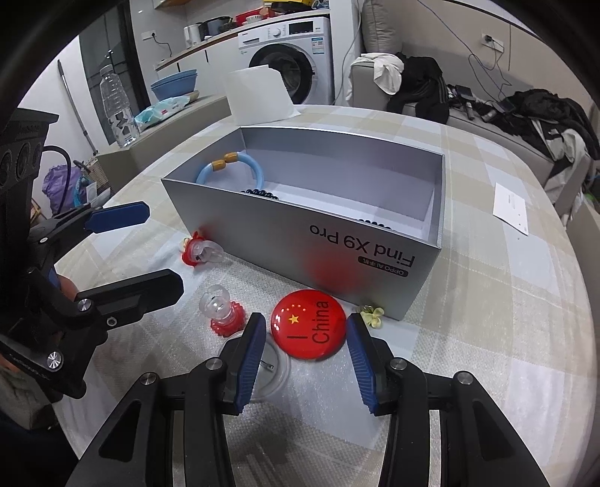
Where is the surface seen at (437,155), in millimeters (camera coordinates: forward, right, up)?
(128, 89, 71)

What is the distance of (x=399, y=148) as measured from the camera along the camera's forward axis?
0.140 m

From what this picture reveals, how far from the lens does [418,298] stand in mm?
134

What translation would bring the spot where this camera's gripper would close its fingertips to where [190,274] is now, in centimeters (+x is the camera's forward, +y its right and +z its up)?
(3.2, -9.1, 2.5)

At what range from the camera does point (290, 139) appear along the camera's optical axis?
0.177 meters

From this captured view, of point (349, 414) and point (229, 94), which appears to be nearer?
point (349, 414)

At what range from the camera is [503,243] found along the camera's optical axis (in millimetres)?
155

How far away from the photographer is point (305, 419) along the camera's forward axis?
0.315 feet

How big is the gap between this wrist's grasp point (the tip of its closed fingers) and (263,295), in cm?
3.6

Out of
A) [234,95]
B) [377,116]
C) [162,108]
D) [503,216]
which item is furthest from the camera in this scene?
[162,108]

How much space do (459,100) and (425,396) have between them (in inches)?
49.11

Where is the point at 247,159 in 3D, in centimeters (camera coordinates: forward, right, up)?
(18.2, -5.2, 8.7)

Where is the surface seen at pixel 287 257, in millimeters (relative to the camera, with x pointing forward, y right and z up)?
(131, -11, 1)

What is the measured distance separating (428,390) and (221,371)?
0.072m

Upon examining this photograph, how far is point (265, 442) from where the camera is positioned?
0.088 meters

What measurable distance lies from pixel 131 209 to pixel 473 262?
0.274m

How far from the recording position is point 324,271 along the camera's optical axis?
0.125 metres

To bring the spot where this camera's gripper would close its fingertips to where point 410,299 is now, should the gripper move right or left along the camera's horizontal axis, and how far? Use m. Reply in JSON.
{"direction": "right", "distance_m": 0.051}

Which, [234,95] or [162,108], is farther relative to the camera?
[162,108]

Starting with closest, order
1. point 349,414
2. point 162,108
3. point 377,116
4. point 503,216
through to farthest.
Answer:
point 349,414, point 503,216, point 377,116, point 162,108

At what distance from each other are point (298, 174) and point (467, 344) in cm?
19.2

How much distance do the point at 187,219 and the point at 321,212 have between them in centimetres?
12.3

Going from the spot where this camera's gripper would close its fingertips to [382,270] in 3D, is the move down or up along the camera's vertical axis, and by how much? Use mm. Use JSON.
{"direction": "up", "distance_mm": 32}

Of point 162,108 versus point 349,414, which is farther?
point 162,108

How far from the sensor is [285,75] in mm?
1118

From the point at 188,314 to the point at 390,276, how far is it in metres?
0.128

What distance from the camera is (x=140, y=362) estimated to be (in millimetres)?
115
